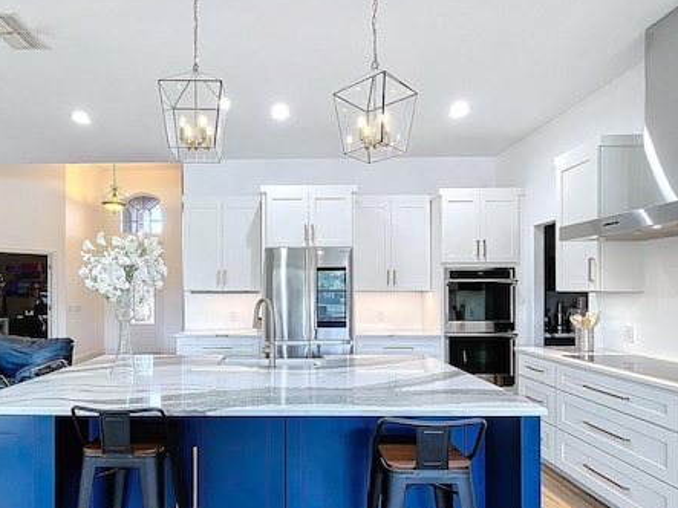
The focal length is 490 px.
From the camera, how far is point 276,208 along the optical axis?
4.97 meters

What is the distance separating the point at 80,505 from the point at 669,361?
3.39 metres

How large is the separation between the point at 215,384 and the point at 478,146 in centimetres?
419

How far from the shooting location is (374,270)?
17.2 feet

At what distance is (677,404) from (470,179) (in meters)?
3.72

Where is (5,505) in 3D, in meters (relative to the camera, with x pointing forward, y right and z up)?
(1.77, -1.32, -0.99)

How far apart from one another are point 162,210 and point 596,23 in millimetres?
8116

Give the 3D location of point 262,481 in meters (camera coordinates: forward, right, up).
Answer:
(2.17, -0.35, -1.04)

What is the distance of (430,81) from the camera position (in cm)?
379

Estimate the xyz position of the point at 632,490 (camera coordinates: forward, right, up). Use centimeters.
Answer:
(277, 158, -129)

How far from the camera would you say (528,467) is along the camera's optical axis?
196 centimetres

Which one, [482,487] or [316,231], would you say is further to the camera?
[316,231]

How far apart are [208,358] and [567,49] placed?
9.73ft

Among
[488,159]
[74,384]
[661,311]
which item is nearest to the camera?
[74,384]

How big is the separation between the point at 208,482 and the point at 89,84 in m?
2.98

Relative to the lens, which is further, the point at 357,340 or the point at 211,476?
the point at 357,340

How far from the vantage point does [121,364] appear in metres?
2.54

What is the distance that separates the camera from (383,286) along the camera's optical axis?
524cm

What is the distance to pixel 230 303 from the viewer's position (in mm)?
5511

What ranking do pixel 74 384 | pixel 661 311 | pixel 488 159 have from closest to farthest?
1. pixel 74 384
2. pixel 661 311
3. pixel 488 159

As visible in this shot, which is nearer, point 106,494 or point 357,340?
point 106,494

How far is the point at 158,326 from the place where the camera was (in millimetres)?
9318

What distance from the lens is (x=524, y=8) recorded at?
2.84 metres
